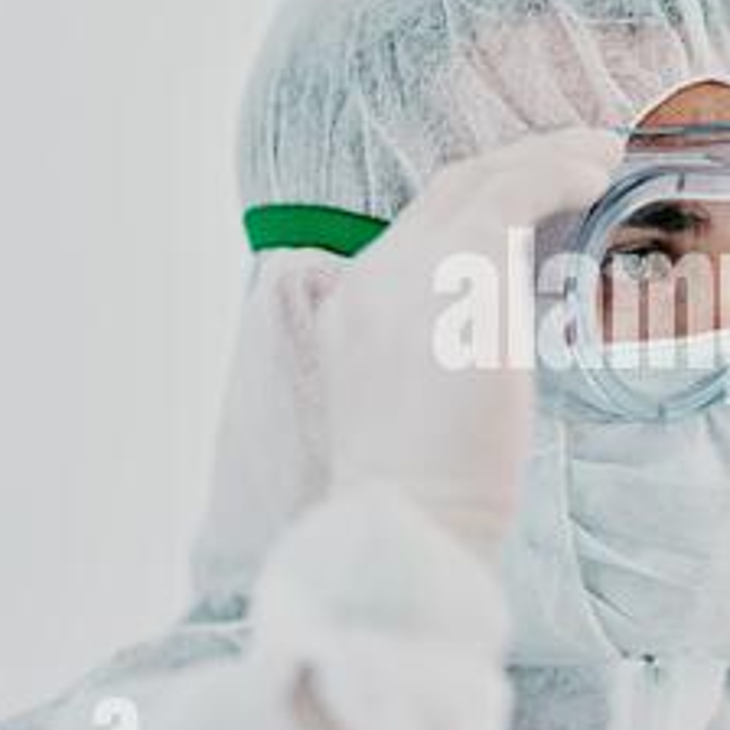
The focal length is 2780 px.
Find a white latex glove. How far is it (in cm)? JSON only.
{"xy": [399, 330], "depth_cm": 101.7}
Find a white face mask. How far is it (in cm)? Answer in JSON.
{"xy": [650, 532], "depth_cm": 112.6}
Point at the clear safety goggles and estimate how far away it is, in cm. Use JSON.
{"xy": [728, 275], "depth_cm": 112.4}
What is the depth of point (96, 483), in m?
1.18
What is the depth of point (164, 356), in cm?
118.6
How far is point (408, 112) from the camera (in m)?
1.11
